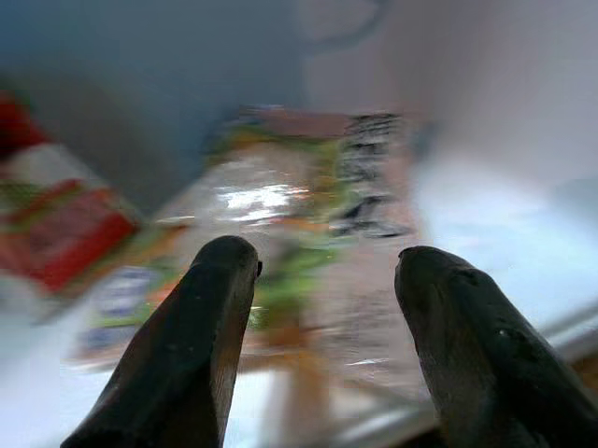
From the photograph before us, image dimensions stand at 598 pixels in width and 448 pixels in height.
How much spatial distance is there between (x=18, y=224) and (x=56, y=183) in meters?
0.023

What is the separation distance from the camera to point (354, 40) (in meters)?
0.231

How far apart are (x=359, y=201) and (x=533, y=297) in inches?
3.18

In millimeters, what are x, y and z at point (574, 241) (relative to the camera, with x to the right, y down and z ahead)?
(113, 7, 153)

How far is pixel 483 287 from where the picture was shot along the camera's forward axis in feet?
0.235

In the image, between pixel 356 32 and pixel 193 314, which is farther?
pixel 356 32

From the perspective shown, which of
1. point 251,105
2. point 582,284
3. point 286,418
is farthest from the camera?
point 251,105

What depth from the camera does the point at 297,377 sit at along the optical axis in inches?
5.09

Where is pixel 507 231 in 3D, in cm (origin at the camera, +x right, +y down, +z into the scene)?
(9.9, 0.3, 17.7)

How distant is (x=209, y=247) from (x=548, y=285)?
0.142m

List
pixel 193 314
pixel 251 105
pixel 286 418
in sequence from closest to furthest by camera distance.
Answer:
pixel 193 314, pixel 286 418, pixel 251 105

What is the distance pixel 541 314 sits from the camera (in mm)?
147

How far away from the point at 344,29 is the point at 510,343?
0.217 meters

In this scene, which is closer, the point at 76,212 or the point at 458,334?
the point at 458,334

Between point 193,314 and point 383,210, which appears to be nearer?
point 193,314

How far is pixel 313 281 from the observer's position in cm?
13.6

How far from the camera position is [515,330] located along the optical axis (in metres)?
0.062

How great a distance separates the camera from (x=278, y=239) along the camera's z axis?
15.0 centimetres

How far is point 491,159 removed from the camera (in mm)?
184

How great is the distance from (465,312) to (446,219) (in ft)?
0.442

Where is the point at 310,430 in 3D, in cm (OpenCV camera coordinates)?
(0.4, 6.7, 12.1)

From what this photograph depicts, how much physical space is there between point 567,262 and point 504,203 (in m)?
0.039

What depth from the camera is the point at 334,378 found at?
0.419 ft
